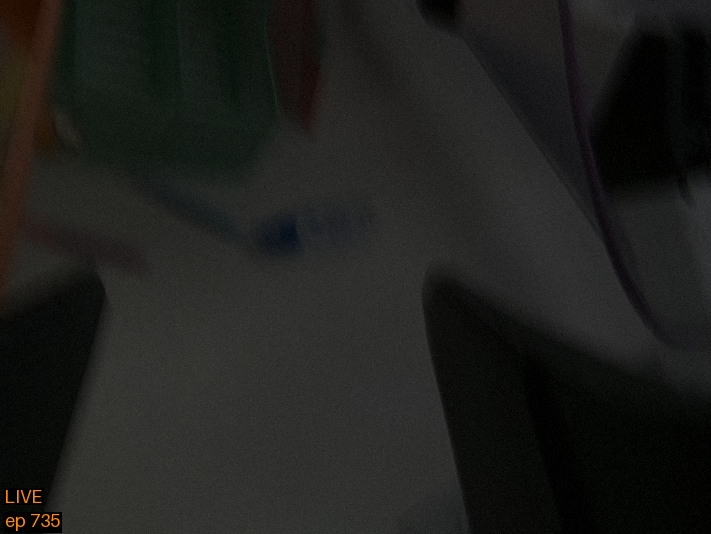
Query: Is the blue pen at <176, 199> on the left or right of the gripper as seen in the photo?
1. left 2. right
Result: 1. left
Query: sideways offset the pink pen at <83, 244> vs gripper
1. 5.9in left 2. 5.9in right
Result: 1. 5.9in left
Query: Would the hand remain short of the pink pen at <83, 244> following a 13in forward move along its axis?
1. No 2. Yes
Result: 1. No
